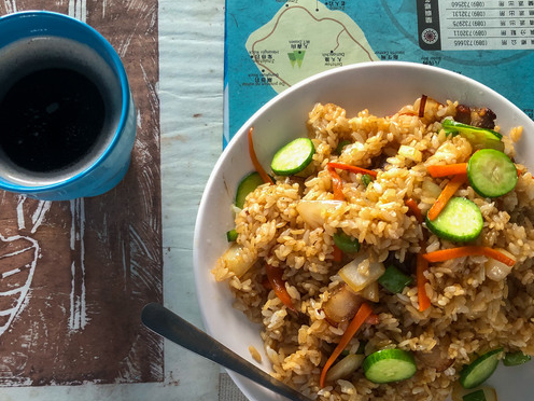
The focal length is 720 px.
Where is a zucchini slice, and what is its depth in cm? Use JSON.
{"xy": [458, 221], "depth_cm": 36.4}
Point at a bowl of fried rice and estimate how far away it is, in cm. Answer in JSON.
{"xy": [397, 256], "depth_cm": 36.8}
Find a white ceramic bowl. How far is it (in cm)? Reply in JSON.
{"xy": [388, 100], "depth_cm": 41.7}
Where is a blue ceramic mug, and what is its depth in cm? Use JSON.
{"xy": [32, 106], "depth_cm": 40.1}
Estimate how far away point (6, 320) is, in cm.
46.0
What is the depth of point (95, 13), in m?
0.476
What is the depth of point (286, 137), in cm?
41.7
